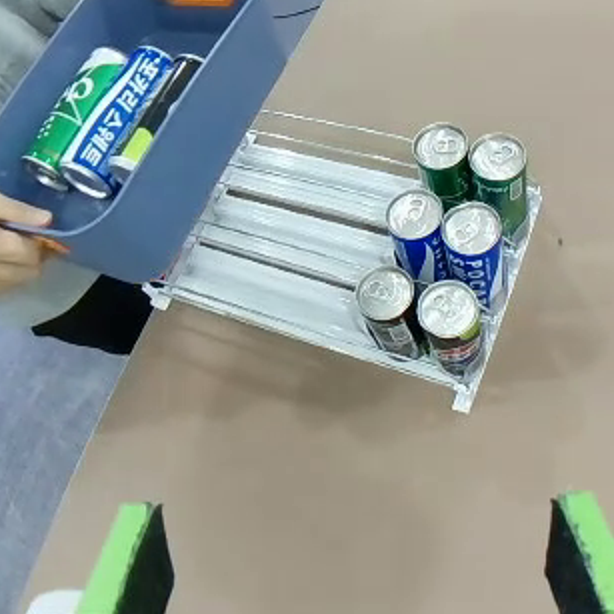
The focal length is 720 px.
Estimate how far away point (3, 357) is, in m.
1.901
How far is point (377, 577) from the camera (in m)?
0.634
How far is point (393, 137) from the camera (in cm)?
83.2
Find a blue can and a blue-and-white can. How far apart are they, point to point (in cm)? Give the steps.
Blue can: at (85, 167), depth ~ 59.9 cm
Blue-and-white can: at (471, 227), depth ~ 60.4 cm
Offset in the image plane ~ 34.1 cm
Depth offset = 60.4 - 59.9 = 0.5 cm
Total distance = sqrt(offset in the image plane**2 + depth offset**2) = sqrt(34.1**2 + 0.5**2) = 34.1 cm
